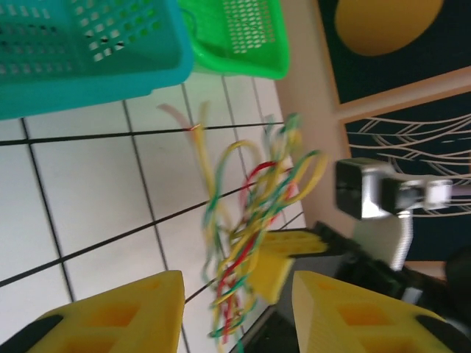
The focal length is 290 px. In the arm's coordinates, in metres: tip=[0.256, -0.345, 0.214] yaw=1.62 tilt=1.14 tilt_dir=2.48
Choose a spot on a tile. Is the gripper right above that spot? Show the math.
Tile: at (92, 180)
Spot straight below the gripper: (5, 273)
Error right in the image: about 0.052 m
Error up in the image: about 0.082 m
Image right, in the arm's axes = (cos(yaw), sin(yaw)) = (cos(1.62), sin(1.62)) = (-0.049, 0.999)
Image up, in the arm's axes = (-sin(yaw), cos(yaw)) = (-0.999, -0.049)
Move = error right * image right + error up * image up = 0.052 * (-0.049, 0.999) + 0.082 * (-0.999, -0.049) = (-0.084, 0.048) m
Target = tip + move = (0.256, -0.345) + (-0.084, 0.048) = (0.172, -0.297) m
Length of the move = sqrt((-0.084)^2 + 0.048^2) = 0.097 m
Lined up (within 0.02 m)? 0.097 >= 0.02, so no
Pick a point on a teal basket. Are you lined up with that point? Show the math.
Teal basket: at (72, 53)
Spot straight below the gripper: (5, 273)
Error right in the image: about 0.011 m
Error up in the image: about 0.194 m
Image right, in the arm's axes = (cos(yaw), sin(yaw)) = (cos(1.62), sin(1.62)) = (-0.049, 0.999)
Image up, in the arm's axes = (-sin(yaw), cos(yaw)) = (-0.999, -0.049)
Move = error right * image right + error up * image up = 0.011 * (-0.049, 0.999) + 0.194 * (-0.999, -0.049) = (-0.194, 0.001) m
Target = tip + move = (0.256, -0.345) + (-0.194, 0.001) = (0.062, -0.344) m
Length of the move = sqrt((-0.194)^2 + 0.001^2) = 0.194 m
Lined up (within 0.02 m)? 0.194 >= 0.02, so no
